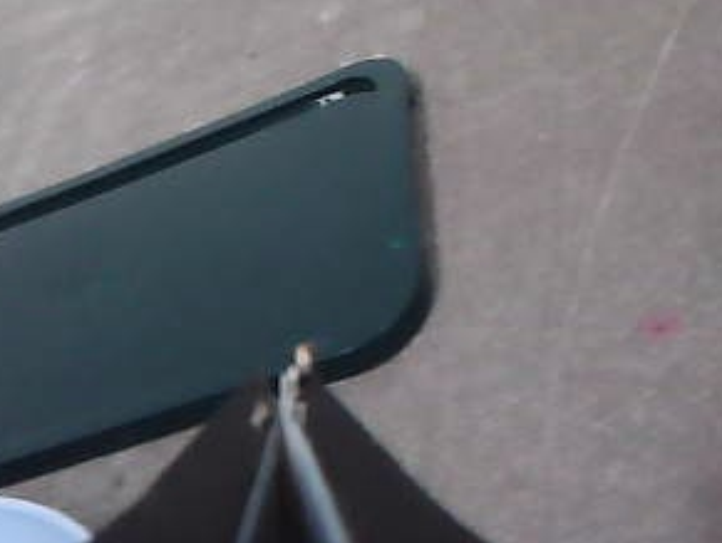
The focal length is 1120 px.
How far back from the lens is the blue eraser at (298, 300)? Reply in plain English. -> I can't tell, because I don't see any blue eraser.
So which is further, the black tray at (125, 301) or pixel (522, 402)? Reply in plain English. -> The black tray at (125, 301), by depth.
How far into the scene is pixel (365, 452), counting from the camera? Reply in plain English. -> I'd estimate 109 mm.
